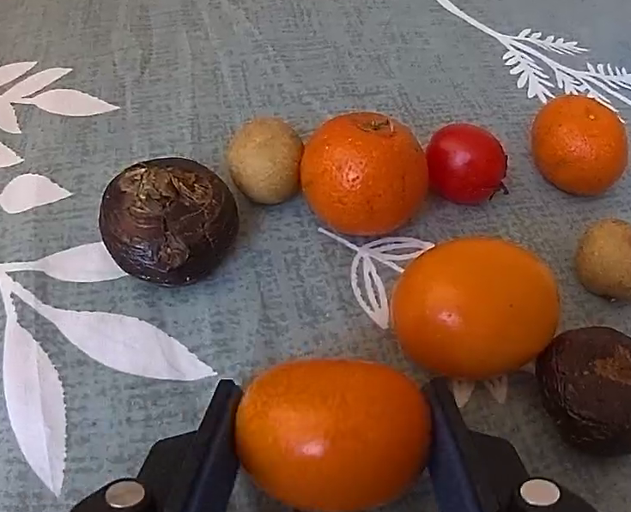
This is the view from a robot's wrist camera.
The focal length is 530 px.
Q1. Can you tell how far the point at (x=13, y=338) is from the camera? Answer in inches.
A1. The point at (x=13, y=338) sits about 5.2 in away.

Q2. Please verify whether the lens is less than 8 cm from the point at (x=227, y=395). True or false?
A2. False

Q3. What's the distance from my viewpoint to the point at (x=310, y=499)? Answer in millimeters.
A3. Around 97 mm.

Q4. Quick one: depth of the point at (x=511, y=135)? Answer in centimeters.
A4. Roughly 20.3 cm.

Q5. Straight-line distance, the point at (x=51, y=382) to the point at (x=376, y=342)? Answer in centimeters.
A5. It comes to 9.0 cm.

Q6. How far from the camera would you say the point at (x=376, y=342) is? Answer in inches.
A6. Around 5.6 in.

